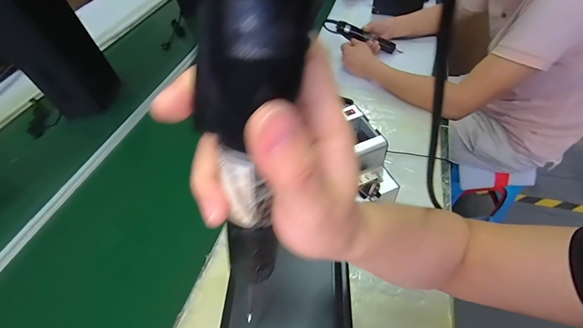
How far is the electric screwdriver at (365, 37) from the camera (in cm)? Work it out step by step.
Opposite edges: (325, 19), (402, 53)
True span parallel to the image plane: about 27.5 cm
Span in pixels = sqrt((402 - 325)^2 + (53 - 19)^2) = 84 px
Focal length: about 290 px
Distance = focal length * true span / span in pixels = 290 * 27.5 / 84 = 94.9 cm
